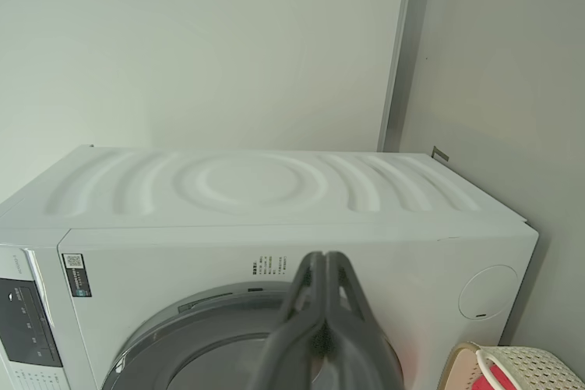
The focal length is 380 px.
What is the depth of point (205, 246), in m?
0.45
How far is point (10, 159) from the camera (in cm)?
92.0
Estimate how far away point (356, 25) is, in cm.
91.1
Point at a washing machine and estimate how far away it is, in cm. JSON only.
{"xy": [133, 259], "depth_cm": 44.1}
